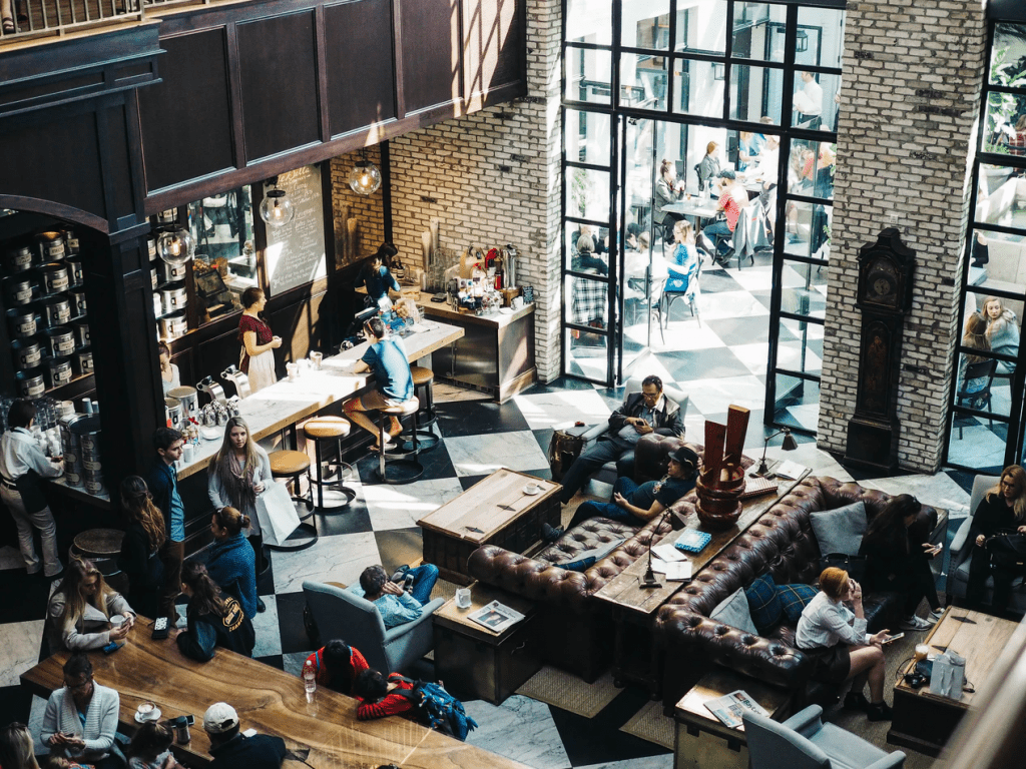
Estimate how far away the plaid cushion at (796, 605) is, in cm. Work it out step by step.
Endpoints: (777, 591), (818, 591)
True size ~ 26.2 cm
Size in the image = 818 - 777 = 41 px
Focal length ~ 1140 px
Depth = focal length * true size / size in the image = 1140 * 26.2 / 41 = 728.5 cm
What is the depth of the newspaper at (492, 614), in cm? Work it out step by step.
Endpoints: (467, 616), (525, 617)
True size ~ 37.0 cm
Size in the image = sqrt((525 - 467)**2 + (617 - 616)**2) = 58 px
Depth = focal length * true size / size in the image = 1140 * 37.0 / 58 = 727.2 cm
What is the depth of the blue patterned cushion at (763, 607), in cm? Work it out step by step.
Endpoints: (758, 577), (771, 630)
True size ~ 35.0 cm
Size in the image = sqrt((771 - 758)**2 + (630 - 577)**2) = 55 px
Depth = focal length * true size / size in the image = 1140 * 35.0 / 55 = 725.5 cm
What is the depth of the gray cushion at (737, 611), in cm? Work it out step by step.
Endpoints: (710, 614), (758, 633)
True size ~ 31.9 cm
Size in the image = sqrt((758 - 710)**2 + (633 - 614)**2) = 52 px
Depth = focal length * true size / size in the image = 1140 * 31.9 / 52 = 699.3 cm
